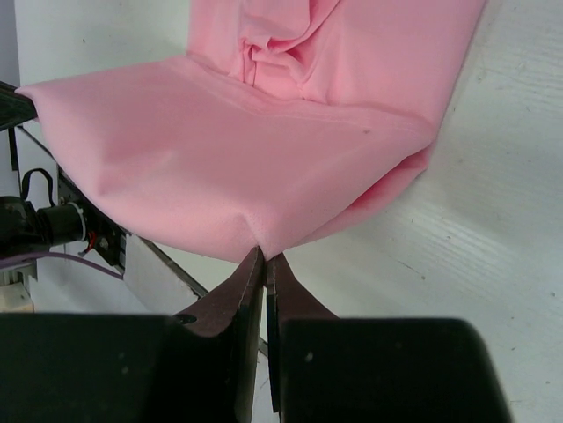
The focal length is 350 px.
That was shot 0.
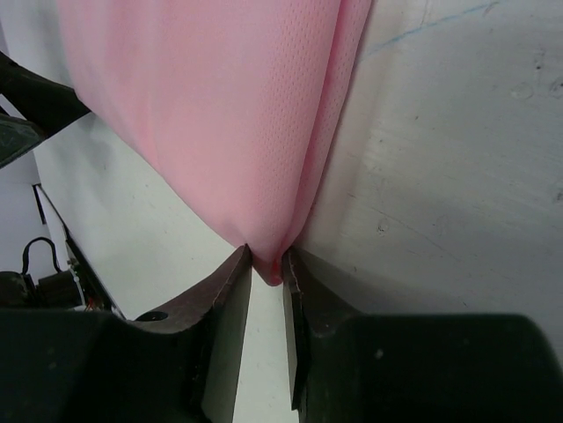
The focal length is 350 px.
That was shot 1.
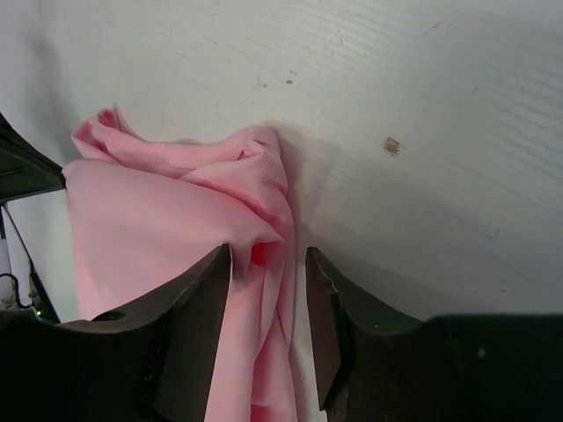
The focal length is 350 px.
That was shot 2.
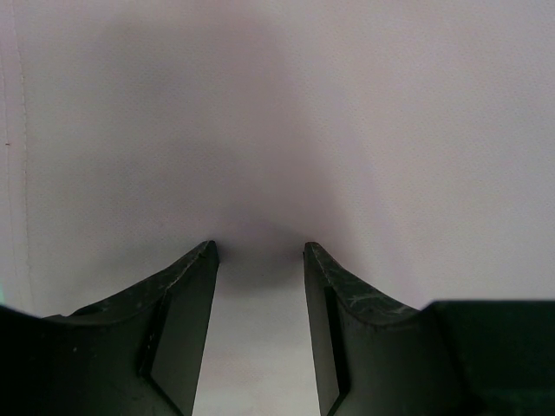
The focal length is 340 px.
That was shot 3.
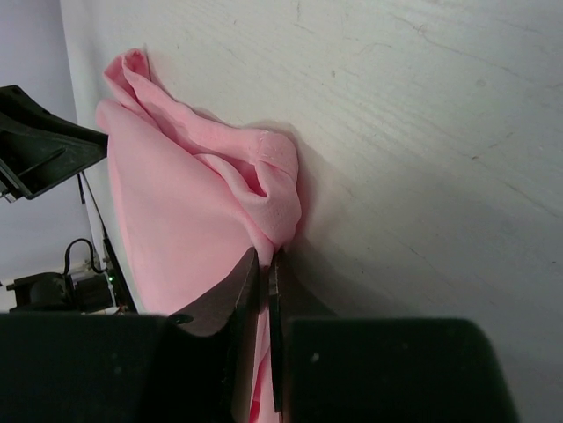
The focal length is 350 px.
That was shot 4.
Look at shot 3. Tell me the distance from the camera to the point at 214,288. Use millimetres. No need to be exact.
149 mm
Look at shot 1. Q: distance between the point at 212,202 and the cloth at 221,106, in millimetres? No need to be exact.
44 mm
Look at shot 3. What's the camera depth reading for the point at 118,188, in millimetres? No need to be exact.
143 mm
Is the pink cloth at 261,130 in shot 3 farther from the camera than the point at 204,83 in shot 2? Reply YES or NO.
NO
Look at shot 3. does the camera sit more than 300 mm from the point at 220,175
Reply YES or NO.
NO
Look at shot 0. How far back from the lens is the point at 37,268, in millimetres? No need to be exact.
827 mm
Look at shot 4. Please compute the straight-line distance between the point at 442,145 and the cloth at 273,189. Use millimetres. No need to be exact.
58 mm
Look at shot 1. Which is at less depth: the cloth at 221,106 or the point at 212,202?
The cloth at 221,106
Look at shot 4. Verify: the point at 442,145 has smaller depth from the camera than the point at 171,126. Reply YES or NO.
YES
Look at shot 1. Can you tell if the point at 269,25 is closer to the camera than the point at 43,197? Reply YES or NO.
YES
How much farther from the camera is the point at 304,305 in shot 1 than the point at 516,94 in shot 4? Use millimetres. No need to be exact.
24 mm
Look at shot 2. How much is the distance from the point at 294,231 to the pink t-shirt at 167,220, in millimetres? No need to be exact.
69 mm
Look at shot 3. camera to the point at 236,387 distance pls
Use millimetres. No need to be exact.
177 mm
